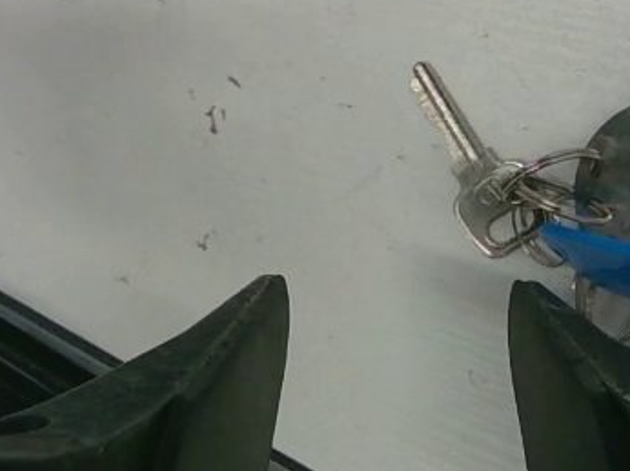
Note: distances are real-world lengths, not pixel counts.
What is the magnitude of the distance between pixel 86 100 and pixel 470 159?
157mm

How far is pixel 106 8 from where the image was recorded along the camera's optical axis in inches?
9.92

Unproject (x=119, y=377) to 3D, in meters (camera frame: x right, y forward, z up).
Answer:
(-0.025, 0.096, -0.018)

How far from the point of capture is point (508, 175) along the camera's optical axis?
0.172m

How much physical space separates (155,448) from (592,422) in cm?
4.8

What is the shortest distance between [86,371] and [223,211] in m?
0.123

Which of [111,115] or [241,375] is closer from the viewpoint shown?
[241,375]

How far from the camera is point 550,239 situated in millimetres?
156

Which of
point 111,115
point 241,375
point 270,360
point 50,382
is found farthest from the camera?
point 50,382

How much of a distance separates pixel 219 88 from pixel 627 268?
0.446 ft

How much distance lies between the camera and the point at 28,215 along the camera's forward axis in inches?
12.44

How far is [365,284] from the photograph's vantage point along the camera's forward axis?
0.689 feet

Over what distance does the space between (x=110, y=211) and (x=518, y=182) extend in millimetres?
166

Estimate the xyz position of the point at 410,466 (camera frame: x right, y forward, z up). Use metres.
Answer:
(0.029, 0.217, -0.069)

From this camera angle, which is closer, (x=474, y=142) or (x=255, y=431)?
(x=255, y=431)

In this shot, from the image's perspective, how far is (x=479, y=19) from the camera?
16.7cm

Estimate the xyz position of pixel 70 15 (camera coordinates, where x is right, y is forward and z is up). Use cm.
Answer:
(-8.7, 26.6, 7.9)

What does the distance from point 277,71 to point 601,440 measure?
6.22 inches

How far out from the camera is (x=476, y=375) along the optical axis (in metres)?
0.193

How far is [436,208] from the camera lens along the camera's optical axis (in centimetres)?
18.8

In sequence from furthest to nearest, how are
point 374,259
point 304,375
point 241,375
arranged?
point 304,375
point 374,259
point 241,375

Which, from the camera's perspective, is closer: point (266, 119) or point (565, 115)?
point (565, 115)

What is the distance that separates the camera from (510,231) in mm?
176
